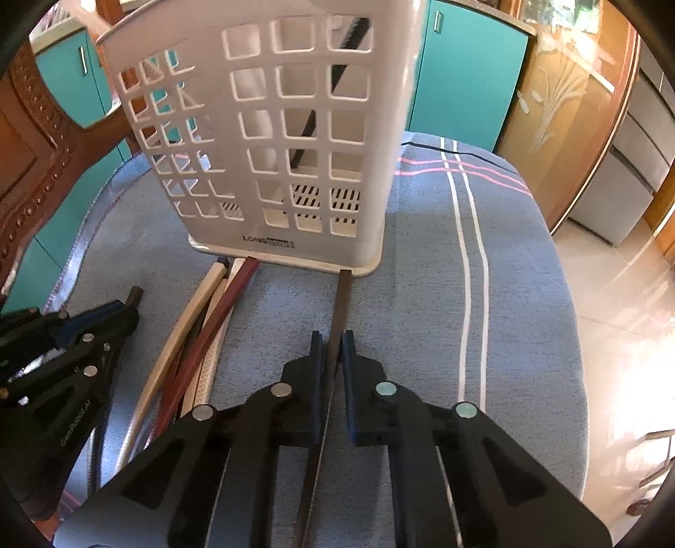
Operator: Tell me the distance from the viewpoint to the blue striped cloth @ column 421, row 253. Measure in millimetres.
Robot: around 158 mm
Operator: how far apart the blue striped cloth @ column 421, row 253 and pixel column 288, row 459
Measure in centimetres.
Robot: around 13.9 cm
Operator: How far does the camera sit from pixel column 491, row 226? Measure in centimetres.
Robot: around 16.6 cm
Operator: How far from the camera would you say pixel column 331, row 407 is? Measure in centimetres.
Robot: around 11.0 cm
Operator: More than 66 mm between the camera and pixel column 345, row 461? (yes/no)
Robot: yes
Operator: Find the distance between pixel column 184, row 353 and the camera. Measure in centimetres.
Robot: around 11.9 cm
